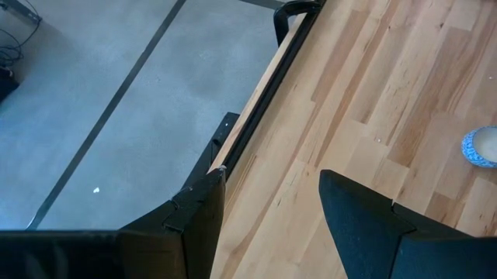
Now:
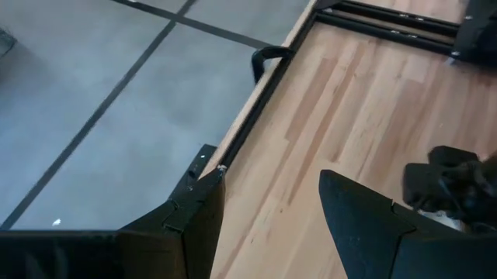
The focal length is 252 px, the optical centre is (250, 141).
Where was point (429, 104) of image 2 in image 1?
[478, 54]
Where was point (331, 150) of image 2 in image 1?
[361, 110]
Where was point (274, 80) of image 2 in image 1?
[298, 39]
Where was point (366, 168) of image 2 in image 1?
[400, 127]
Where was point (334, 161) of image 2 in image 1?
[364, 121]
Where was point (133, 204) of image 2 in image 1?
[163, 174]
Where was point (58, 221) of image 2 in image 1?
[97, 189]
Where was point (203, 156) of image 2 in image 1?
[226, 124]
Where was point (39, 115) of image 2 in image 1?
[70, 92]
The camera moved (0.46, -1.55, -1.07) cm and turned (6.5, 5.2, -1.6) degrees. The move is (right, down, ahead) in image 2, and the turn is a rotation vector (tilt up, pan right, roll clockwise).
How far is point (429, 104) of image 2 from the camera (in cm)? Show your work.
Same point in image 1: (478, 54)
Lens distortion: small
With the camera's turn undone = (478, 54) rotated by (-6.5, -5.2, 1.6) degrees = (435, 95)
Disparity in y = 95 - 104 = -9 px, too small to triangulate
Depth ≈ 50.6 cm
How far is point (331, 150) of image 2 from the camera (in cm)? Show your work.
Same point in image 1: (361, 110)
Lens distortion: small
With the camera's turn undone = (361, 110) rotated by (-6.5, -5.2, 1.6) degrees = (334, 142)
Disparity in y = 142 - 150 = -8 px, too small to triangulate
Depth ≈ 49.7 cm
